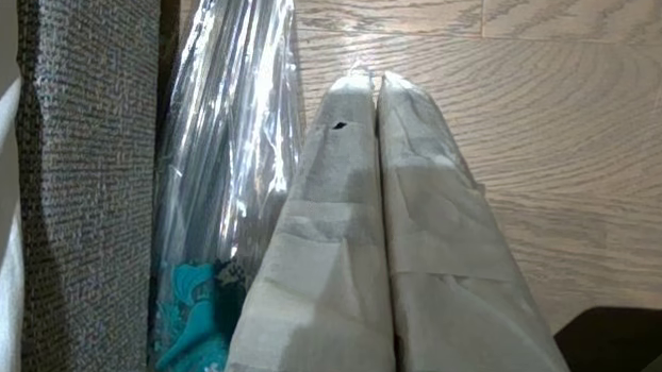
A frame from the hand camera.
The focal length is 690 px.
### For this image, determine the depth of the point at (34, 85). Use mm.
284mm or so.

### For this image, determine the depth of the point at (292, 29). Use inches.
Depth: 22.8in.

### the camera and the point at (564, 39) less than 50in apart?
Yes.

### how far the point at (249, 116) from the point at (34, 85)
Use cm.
Around 27.9cm.

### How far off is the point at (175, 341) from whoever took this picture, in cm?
52.1cm or so.

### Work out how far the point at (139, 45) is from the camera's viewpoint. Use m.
Depth: 0.423m.

